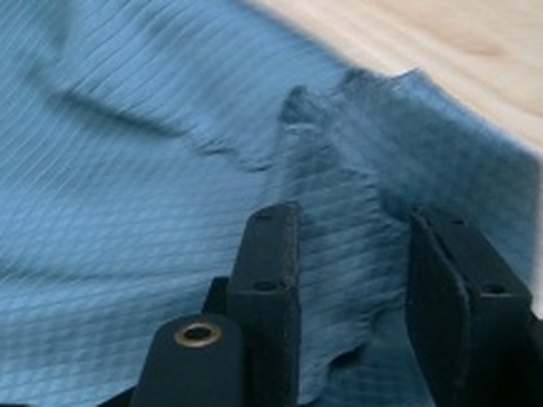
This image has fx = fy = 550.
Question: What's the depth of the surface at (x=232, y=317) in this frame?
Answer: It's 7.4 centimeters away.

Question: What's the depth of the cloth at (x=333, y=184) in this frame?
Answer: It's 11.6 centimeters away.

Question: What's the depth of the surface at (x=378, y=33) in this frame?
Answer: It's 15.8 centimeters away.

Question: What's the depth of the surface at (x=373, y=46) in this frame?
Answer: It's 15.6 centimeters away.

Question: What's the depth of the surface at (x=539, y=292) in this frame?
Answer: It's 11.8 centimeters away.

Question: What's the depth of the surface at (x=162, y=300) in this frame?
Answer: It's 10.1 centimeters away.

